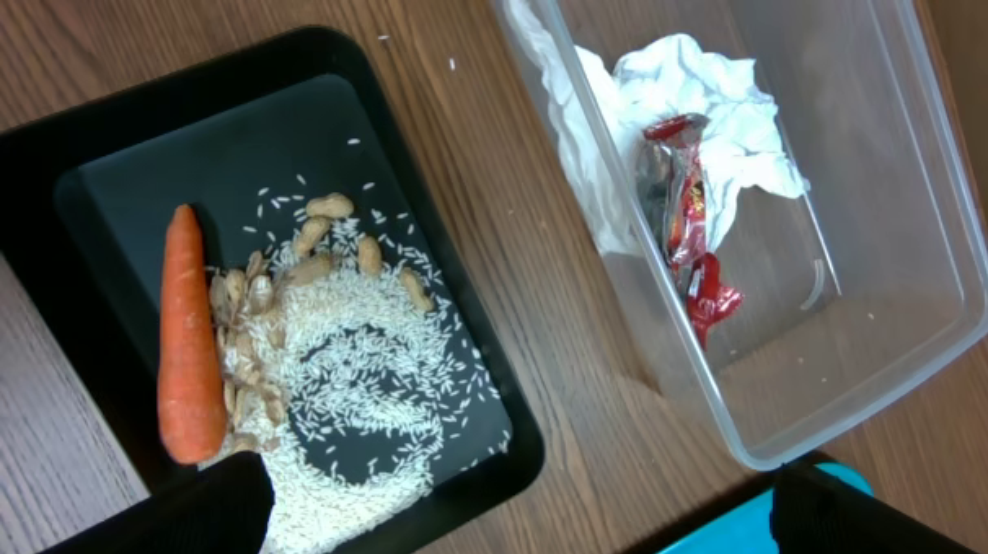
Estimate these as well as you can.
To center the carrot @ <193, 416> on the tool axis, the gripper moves 16.9 cm to the left and 10.1 cm down.
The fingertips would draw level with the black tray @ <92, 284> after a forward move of 17.8 cm.
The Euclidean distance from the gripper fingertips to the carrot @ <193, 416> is 24.3 cm.
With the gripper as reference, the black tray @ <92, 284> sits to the left.
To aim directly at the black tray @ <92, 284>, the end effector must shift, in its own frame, down.
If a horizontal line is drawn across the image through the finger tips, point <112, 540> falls below it.
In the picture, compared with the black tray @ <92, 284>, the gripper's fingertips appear lower.
